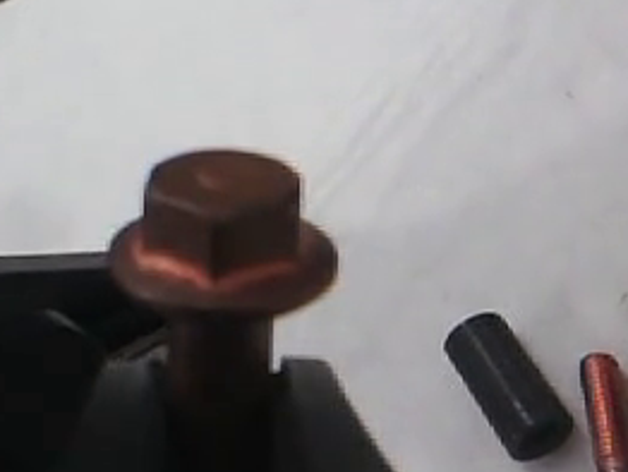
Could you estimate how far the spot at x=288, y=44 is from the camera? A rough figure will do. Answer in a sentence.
As far as I can tell, the spot at x=288, y=44 is 41 cm from the camera.
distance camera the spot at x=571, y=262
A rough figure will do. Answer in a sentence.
The distance between the lens and the spot at x=571, y=262 is 32 cm.
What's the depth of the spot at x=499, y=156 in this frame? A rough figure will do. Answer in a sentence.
The distance between the lens and the spot at x=499, y=156 is 35 cm.
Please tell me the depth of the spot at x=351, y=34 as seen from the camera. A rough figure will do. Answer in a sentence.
Relative to the camera, the spot at x=351, y=34 sits at a depth of 40 cm.
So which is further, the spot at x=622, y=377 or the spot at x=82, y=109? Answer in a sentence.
Ranking the spot at x=622, y=377 and the spot at x=82, y=109 by depth, the farther comes out as the spot at x=82, y=109.
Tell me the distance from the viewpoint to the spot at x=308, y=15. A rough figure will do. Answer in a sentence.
From the lens, the spot at x=308, y=15 is about 41 cm away.
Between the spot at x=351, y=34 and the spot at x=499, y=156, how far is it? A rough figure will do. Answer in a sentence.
Taking depth into account, the spot at x=499, y=156 and the spot at x=351, y=34 are 8 cm apart.
